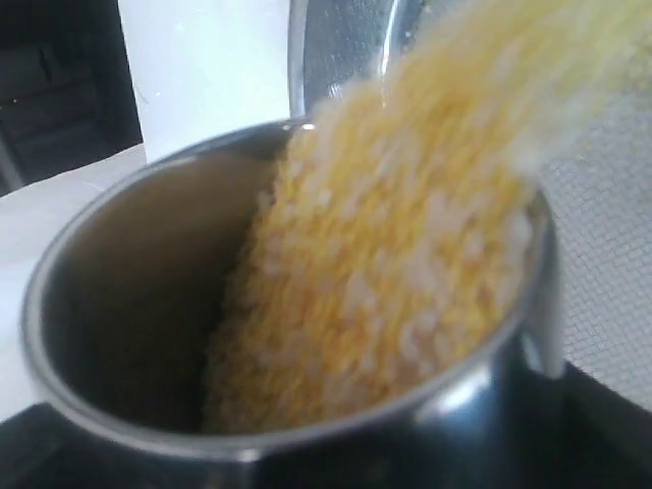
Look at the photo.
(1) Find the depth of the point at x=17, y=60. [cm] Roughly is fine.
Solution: Approximately 167 cm
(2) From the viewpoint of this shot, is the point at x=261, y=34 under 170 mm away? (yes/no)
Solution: No
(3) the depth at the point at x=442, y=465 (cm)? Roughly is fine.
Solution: Approximately 6 cm
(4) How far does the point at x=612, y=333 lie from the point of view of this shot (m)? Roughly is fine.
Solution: Approximately 0.16 m
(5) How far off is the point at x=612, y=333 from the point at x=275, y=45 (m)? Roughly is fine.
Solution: Approximately 0.21 m
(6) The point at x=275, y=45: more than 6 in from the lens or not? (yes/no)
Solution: Yes
